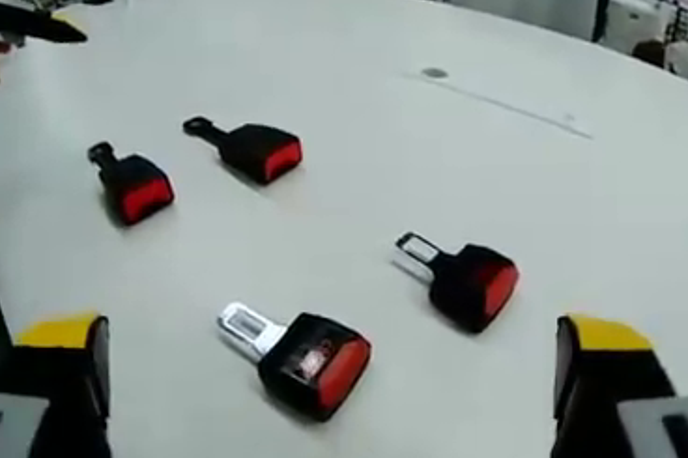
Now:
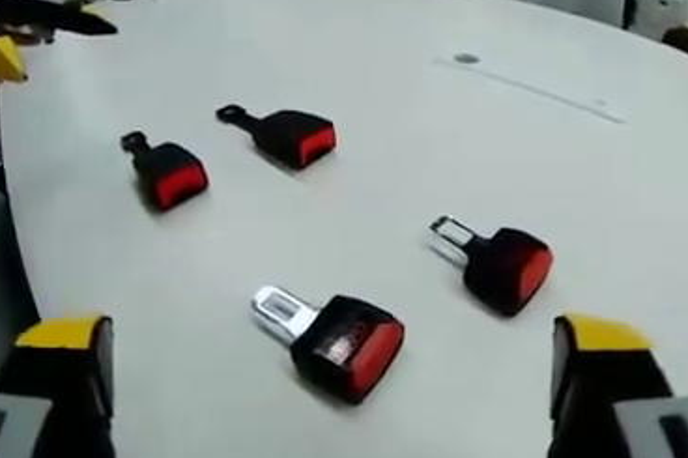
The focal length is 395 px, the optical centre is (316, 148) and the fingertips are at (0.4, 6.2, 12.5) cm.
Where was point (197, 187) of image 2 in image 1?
[163, 202]
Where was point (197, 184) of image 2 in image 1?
[163, 198]
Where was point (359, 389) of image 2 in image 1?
[327, 407]
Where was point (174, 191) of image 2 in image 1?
[141, 205]
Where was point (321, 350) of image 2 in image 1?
[288, 368]
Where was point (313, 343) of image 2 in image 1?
[279, 360]
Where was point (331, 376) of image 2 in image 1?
[299, 394]
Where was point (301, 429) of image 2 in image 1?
[270, 444]
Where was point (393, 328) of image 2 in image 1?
[359, 345]
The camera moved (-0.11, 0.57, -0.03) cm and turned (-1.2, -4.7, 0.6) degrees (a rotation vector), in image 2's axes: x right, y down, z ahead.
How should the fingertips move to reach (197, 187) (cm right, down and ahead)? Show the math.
Same point in image 1: (163, 202)
Lens distortion: small
Corrected for the turn = (163, 202) rotated by (1.2, 4.7, -0.6) degrees = (200, 194)
Shift in y = 194 − 187 = 7 px, too small to triangulate
Estimated depth ≈ 31.9 cm
Right of the camera ≈ -10.0 cm
Down from the camera ≈ 3.3 cm
From the fingertips = (right, down, depth) − fingertips = (-10.0, 3.3, 31.9) − (0.4, 6.2, 12.5) = (-10.4, -2.9, 19.4) cm
Between the fingers? no
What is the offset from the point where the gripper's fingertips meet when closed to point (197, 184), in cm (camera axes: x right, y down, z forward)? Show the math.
Same point in image 1: (163, 198)
Lens distortion: small
Corrected for the turn = (163, 198) rotated by (1.2, 4.7, -0.6) degrees = (200, 190)
Shift in y = 190 − 184 = 6 px, too small to triangulate
Estimated depth ≈ 31.7 cm
Right of the camera ≈ -9.9 cm
Down from the camera ≈ 3.0 cm
From the fingertips = (right, down, depth) − fingertips = (-9.9, 3.0, 31.7) − (0.4, 6.2, 12.5) = (-10.3, -3.2, 19.2) cm
Between the fingers? no
